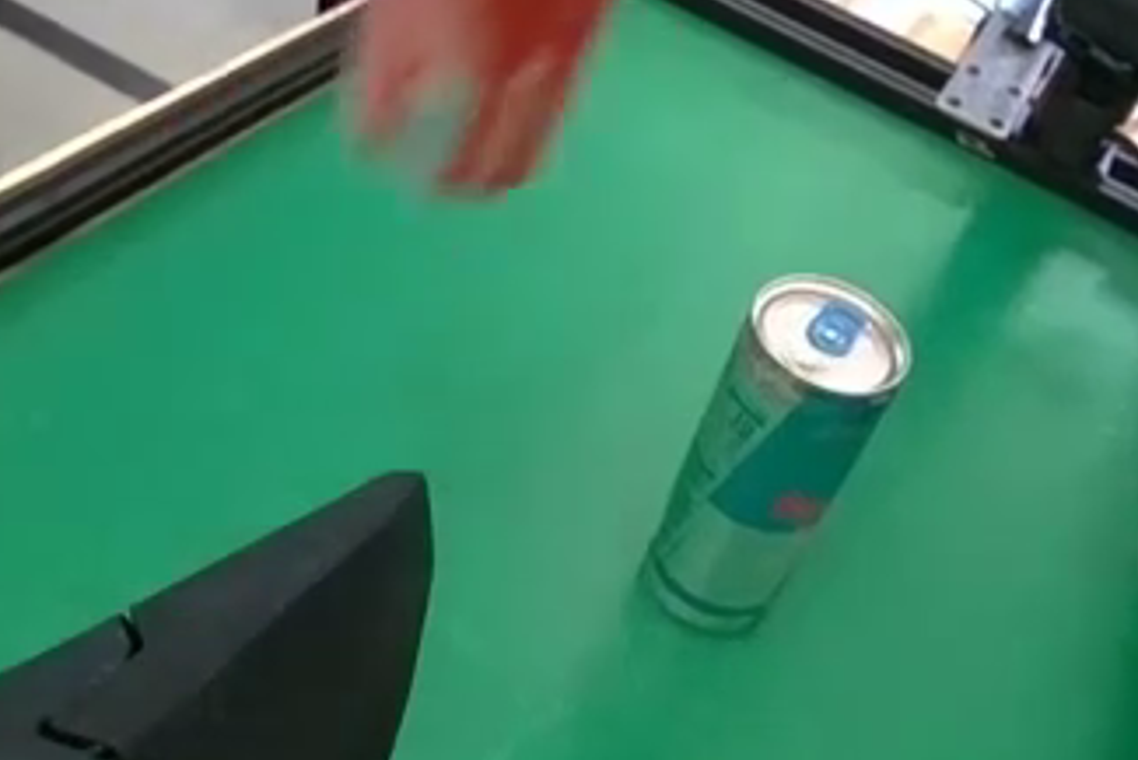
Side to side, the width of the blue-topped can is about 2 in.
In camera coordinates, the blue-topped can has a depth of 14 in.
